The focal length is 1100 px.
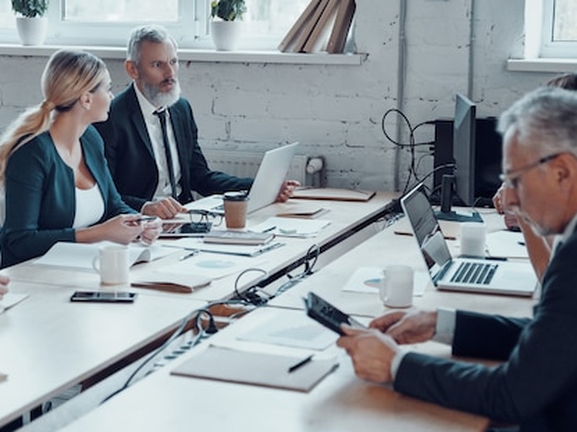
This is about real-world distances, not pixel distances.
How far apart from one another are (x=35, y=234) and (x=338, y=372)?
1.53 meters

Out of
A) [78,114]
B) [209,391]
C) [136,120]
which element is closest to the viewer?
[209,391]

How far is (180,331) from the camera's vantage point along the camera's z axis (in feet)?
8.00

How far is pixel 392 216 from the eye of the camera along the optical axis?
4.37 metres

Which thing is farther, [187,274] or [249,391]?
[187,274]

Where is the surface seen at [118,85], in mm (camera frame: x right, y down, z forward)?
(-791, -610, 5093)

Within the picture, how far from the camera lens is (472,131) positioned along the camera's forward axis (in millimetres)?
3724

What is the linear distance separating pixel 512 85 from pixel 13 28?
2.49 metres

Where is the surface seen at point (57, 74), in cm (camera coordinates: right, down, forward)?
(-78, -48, 370)

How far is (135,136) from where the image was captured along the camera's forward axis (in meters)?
4.40

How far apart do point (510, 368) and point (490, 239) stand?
5.78 ft

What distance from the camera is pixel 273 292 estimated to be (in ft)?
9.99

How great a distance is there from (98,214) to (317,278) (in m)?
1.09

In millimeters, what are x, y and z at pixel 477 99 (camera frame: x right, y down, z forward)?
(794, -491, 4656)

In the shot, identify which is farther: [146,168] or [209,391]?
[146,168]

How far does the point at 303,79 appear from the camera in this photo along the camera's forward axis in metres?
4.83

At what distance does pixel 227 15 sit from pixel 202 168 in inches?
29.1

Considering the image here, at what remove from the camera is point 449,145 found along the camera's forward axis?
450cm

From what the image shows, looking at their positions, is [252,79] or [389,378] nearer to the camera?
[389,378]

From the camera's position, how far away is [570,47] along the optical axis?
4.72 meters

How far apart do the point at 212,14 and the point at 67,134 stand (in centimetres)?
147

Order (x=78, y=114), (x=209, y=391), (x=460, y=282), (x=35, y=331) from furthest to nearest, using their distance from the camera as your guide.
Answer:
(x=78, y=114) → (x=460, y=282) → (x=35, y=331) → (x=209, y=391)

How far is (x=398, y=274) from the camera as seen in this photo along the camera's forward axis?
2.65 meters
